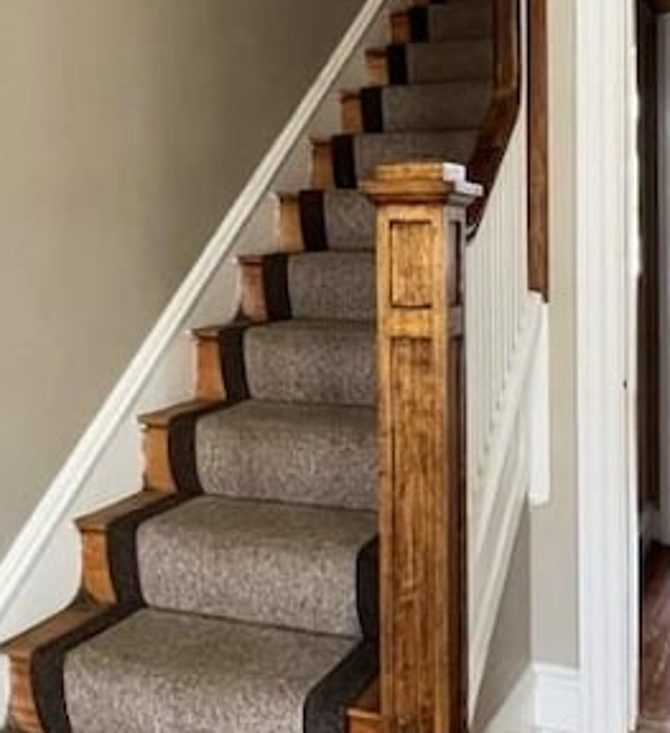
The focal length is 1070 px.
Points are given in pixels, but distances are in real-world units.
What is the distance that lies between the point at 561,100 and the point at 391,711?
143 centimetres

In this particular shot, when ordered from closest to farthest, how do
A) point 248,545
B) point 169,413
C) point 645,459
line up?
point 248,545 < point 169,413 < point 645,459

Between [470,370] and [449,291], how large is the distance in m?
0.30

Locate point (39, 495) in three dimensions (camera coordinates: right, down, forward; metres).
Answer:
(-0.64, 0.28, 2.41)

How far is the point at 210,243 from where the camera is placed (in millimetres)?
3025

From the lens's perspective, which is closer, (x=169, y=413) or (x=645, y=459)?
(x=169, y=413)

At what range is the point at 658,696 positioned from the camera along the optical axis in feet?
9.49

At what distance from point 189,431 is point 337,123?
146 cm

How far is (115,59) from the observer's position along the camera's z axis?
2.59m

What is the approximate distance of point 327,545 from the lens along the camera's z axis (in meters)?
2.30

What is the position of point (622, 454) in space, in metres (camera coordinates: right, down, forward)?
(0.69, 0.21, 2.53)

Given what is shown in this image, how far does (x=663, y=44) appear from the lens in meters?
4.31

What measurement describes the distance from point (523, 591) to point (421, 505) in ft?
2.85

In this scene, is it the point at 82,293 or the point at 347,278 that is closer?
the point at 82,293

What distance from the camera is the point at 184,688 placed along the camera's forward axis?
212 centimetres

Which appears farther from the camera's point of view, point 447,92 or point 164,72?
point 447,92

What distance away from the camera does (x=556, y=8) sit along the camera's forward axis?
246 cm

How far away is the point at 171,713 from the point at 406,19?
2.94 m

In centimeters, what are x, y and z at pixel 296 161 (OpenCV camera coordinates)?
(-12, -67, 343)

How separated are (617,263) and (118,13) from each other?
1.34 metres

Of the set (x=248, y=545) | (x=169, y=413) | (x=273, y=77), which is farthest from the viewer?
(x=273, y=77)

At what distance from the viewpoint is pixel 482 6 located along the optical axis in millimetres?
4289

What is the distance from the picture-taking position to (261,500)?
8.63 feet
